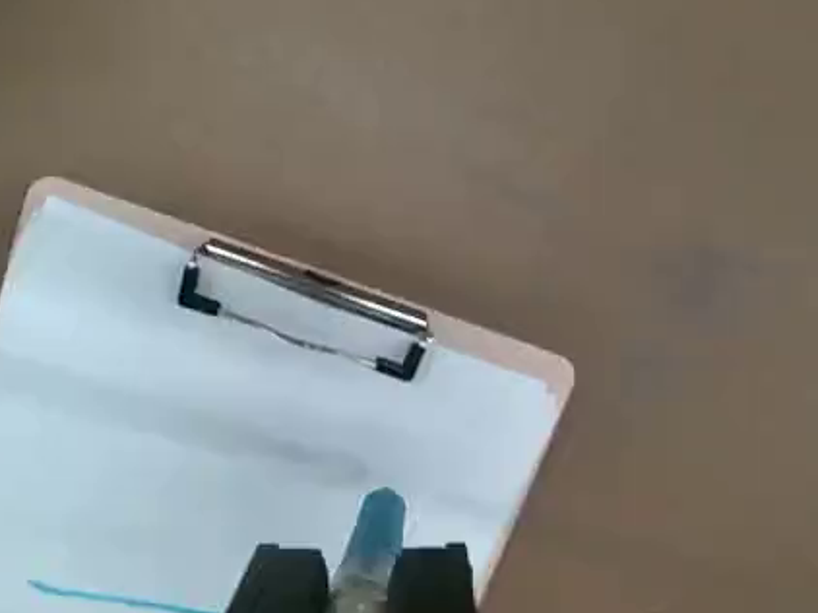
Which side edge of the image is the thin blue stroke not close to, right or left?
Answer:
right
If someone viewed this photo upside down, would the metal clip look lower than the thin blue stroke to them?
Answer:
yes
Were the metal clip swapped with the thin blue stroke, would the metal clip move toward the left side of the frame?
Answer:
yes
